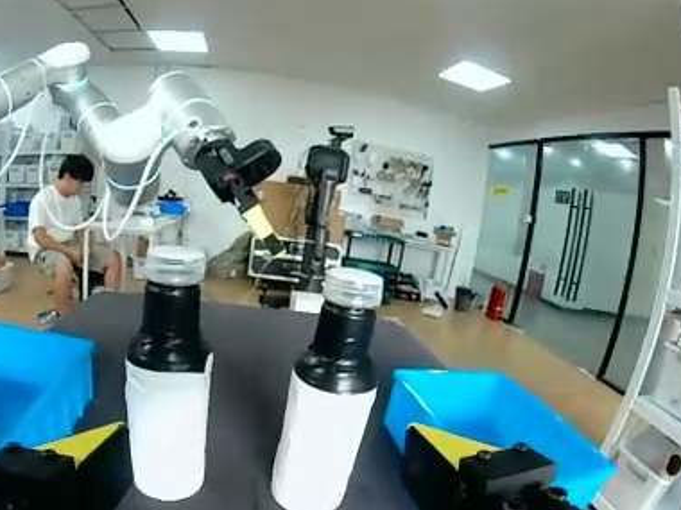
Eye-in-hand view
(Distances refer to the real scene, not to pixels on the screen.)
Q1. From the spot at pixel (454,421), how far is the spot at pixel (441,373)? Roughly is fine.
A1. 7 cm or so.

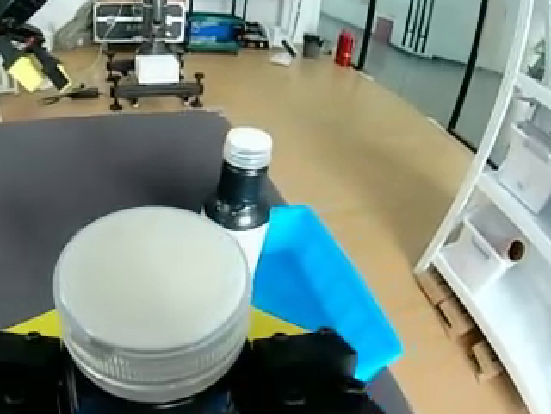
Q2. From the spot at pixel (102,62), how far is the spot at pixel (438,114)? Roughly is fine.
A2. 335 cm or so.

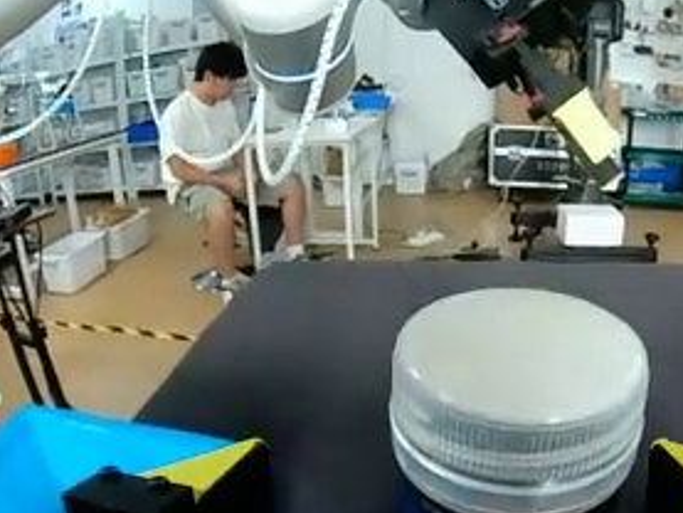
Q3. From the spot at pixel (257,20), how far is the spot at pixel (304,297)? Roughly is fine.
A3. 29 cm or so.

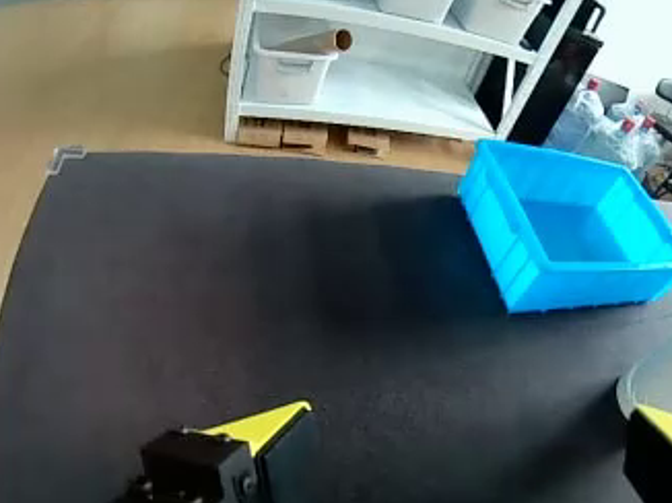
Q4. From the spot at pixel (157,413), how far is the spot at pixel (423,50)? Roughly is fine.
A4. 190 cm or so.

